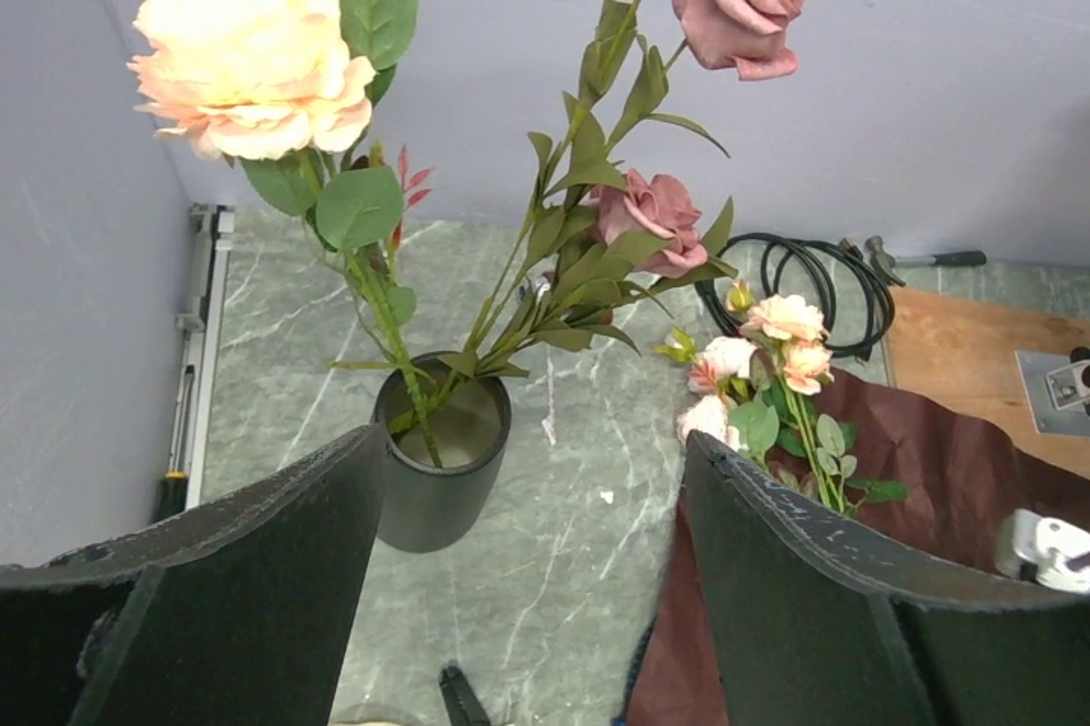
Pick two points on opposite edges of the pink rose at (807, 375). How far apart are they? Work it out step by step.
Real size ≈ 4.9 cm
Endpoints: (807, 342), (807, 395)
Size in the image = 395 − 342 = 53 px
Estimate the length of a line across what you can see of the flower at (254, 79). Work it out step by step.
Real size ≈ 6.9 cm
Endpoints: (138, 79), (371, 79)
Size in the image = 371 − 138 = 233 px
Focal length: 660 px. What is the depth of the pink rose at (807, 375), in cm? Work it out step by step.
Distance from the camera = focal length × real size ÷ size in the image = 660 × 4.9 ÷ 53 = 61.0 cm
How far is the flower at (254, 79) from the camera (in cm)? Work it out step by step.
Distance from the camera = focal length × real size ÷ size in the image = 660 × 6.9 ÷ 233 = 19.5 cm
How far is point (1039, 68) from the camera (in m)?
0.520
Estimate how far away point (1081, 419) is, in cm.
72.9
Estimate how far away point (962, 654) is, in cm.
4.9
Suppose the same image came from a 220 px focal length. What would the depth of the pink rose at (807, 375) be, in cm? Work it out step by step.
Distance from the camera = focal length × real size ÷ size in the image = 220 × 4.9 ÷ 53 = 20.3 cm
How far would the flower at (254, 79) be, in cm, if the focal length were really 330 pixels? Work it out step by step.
Distance from the camera = focal length × real size ÷ size in the image = 330 × 6.9 ÷ 233 = 9.8 cm
